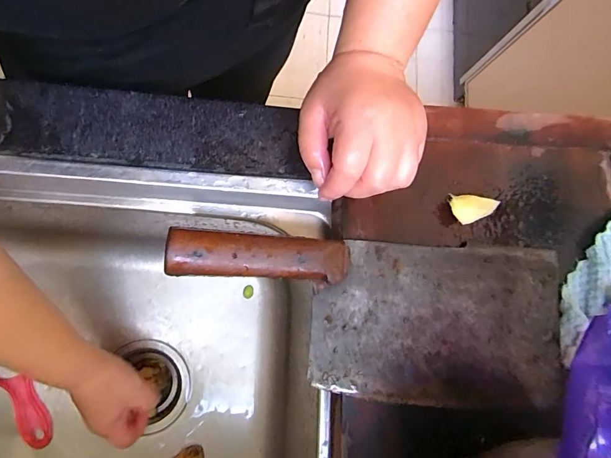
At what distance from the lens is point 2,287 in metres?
0.273

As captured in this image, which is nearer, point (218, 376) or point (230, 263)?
point (230, 263)

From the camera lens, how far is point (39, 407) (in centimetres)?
41.8

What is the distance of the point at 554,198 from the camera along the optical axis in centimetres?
32.5

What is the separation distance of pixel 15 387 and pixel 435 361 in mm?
458

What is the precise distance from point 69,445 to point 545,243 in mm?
532

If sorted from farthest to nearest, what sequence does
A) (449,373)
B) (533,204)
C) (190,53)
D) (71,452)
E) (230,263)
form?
1. (71,452)
2. (190,53)
3. (533,204)
4. (449,373)
5. (230,263)

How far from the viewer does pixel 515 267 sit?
12.17 inches

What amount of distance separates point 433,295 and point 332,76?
0.174 m

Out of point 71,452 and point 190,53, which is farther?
point 71,452

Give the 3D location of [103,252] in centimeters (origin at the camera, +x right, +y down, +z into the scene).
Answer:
(-25.0, 2.9, 45.0)

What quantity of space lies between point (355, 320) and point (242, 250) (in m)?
0.096

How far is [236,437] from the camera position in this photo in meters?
0.449

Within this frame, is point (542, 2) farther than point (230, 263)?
Yes

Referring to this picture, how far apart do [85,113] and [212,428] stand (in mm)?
375

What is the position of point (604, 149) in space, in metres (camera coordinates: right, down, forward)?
(0.249, -0.067, 0.343)

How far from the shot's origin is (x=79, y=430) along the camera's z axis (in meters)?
0.430

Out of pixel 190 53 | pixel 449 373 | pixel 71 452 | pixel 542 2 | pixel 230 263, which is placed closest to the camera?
pixel 230 263

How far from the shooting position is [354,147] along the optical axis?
245mm

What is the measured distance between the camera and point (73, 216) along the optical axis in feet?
1.443

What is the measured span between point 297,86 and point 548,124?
1.034 m

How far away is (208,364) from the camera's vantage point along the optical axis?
0.463 m

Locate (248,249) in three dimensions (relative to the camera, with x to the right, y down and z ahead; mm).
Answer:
(-39, 14, 252)
